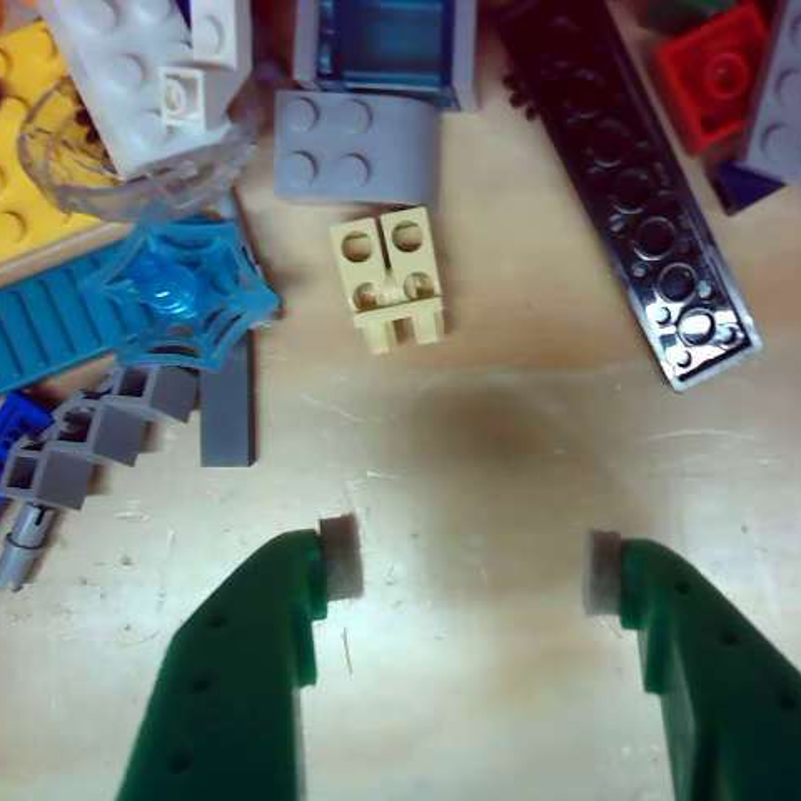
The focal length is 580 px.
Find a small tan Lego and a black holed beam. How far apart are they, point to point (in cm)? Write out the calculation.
Small tan Lego: pixel (391, 274), depth: about 12.7 cm
Black holed beam: pixel (646, 217), depth: about 13.1 cm
Difference across the image: about 5.9 cm
Depth difference = 13.1 - 12.7 = 0.4 cm
Distance = sqrt(difference across the image^2 + depth difference^2) = sqrt(5.9^2 + 0.4^2) = 5.9 cm
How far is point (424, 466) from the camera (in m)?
0.141
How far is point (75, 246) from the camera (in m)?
0.129
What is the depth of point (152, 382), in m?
0.124
